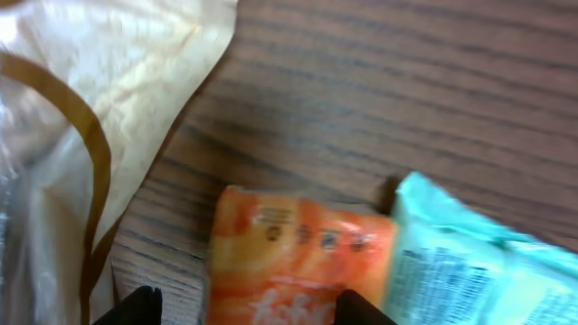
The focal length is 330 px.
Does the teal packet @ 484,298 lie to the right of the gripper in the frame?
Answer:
yes
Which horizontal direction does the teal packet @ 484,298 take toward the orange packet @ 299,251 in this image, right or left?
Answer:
left
